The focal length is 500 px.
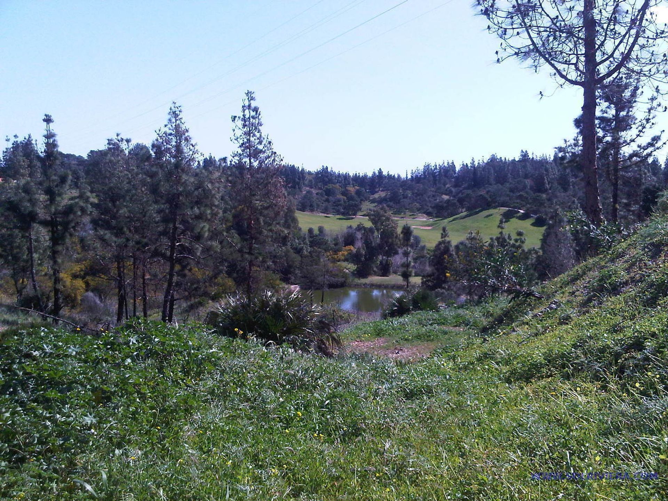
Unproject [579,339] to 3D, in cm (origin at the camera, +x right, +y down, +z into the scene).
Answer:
(274, 99, 562)

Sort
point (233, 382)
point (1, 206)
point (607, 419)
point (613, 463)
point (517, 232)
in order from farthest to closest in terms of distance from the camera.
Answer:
1. point (517, 232)
2. point (1, 206)
3. point (233, 382)
4. point (607, 419)
5. point (613, 463)

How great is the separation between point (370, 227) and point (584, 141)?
50.0m

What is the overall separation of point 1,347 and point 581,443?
4.83m

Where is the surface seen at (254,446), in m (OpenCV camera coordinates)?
(-0.60, 1.48, 3.80)

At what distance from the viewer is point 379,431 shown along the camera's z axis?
13.8 feet

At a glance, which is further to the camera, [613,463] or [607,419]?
[607,419]

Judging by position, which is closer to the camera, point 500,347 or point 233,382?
point 233,382

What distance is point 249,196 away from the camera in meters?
27.2

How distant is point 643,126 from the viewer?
23203mm

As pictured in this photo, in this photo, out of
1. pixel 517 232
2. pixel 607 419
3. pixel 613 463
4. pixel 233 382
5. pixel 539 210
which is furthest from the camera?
pixel 539 210

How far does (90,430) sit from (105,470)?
0.49 metres

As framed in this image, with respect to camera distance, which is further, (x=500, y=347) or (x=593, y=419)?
(x=500, y=347)

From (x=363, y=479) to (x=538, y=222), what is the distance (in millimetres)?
60638

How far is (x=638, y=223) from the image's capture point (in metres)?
11.7

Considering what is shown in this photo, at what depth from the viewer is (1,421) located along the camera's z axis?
128 inches

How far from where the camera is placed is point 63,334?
17.2 feet

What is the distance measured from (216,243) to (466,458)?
2330cm

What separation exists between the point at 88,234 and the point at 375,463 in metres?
29.4

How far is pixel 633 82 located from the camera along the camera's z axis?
13562 mm

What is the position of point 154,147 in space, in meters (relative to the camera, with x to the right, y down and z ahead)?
(-8.13, -4.66, 22.73)

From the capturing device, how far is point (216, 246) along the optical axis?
24.8 m

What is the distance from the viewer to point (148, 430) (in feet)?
12.5
